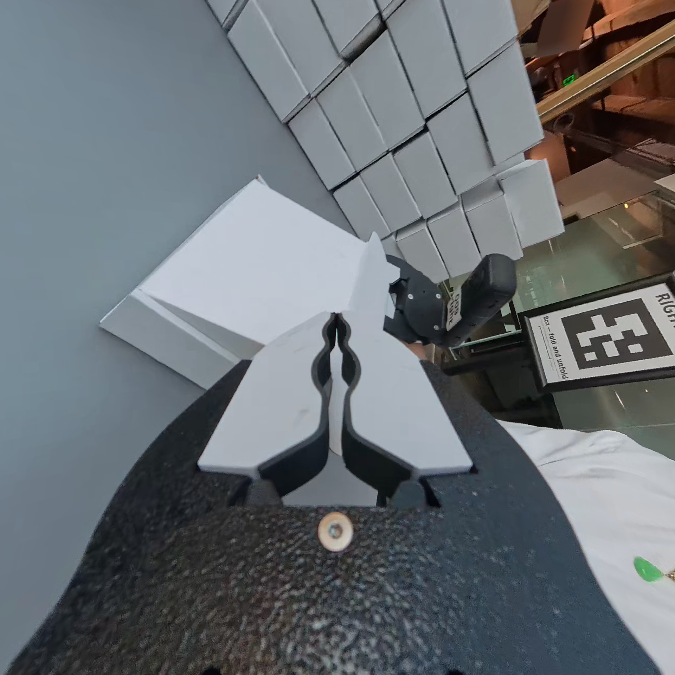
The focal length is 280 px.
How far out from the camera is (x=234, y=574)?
0.144 feet

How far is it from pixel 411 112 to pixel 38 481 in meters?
0.483

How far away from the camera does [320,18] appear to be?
31.9 centimetres

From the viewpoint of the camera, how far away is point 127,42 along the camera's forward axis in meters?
0.236

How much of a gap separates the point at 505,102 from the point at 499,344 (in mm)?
3074

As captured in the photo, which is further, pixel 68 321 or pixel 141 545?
pixel 68 321

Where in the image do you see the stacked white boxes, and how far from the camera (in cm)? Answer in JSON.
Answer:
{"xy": [402, 128], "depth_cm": 37.6}

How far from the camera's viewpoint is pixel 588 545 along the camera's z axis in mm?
338

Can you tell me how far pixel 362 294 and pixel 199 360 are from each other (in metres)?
0.123

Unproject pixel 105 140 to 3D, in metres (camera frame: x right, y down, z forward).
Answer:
(-0.162, -0.138, 0.198)

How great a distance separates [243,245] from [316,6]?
33.5cm

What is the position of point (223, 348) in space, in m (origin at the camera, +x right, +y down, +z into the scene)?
(-0.065, 0.006, 0.160)

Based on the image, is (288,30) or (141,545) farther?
(288,30)

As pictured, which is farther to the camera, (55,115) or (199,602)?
(55,115)

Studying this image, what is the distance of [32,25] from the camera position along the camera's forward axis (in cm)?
18.2

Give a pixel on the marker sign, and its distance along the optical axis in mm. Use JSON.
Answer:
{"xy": [613, 328], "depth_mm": 659}

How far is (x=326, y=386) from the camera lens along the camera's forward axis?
0.569ft

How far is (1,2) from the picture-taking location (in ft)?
0.565

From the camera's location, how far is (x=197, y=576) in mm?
44
